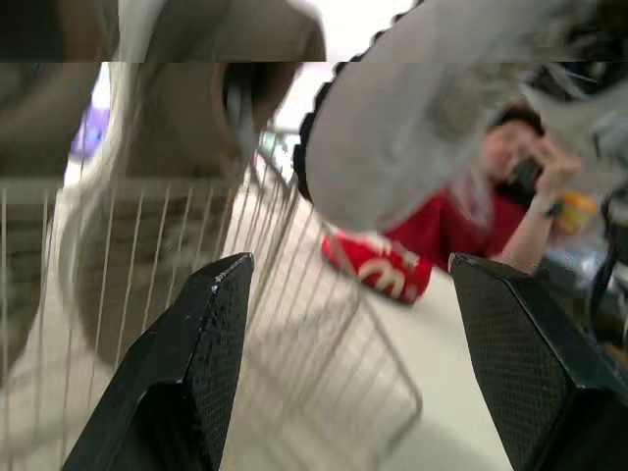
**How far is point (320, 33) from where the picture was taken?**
I'd say 16.7 cm.

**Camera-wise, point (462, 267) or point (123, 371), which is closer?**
Looks like point (123, 371).

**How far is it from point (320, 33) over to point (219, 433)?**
Estimated: 15.8 cm.

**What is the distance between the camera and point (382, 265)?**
Roughly 53.2 cm.

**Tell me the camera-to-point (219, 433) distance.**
Somewhere near 7.0 cm.

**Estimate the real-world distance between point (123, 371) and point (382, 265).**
48.8 cm or so.

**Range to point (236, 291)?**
That's 8.6 cm.

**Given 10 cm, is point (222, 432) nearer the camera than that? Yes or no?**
yes

